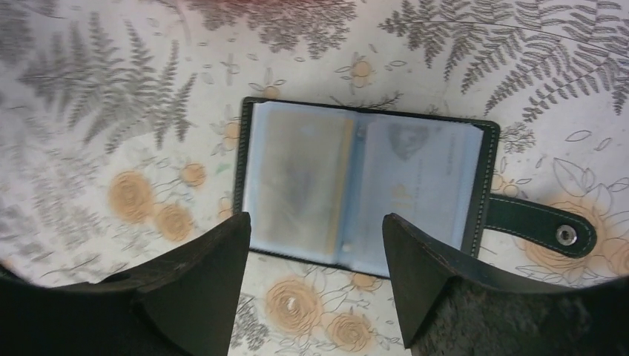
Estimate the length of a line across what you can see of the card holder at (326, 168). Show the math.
Physical size ≈ 18.9 cm
Edges: (235, 178), (567, 212)
Apparent size = √((567 - 235)² + (212 - 178)²) = 334 px
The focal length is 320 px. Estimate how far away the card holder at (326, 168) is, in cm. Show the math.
Distance from the camera = focal length × physical size / apparent size = 320 × 18.9 / 334 = 18.1 cm
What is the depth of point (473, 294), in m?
0.063
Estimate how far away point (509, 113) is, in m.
0.185
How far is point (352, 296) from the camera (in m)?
0.212
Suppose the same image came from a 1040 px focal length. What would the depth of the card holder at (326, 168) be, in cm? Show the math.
Distance from the camera = focal length × physical size / apparent size = 1040 × 18.9 / 334 = 58.9 cm
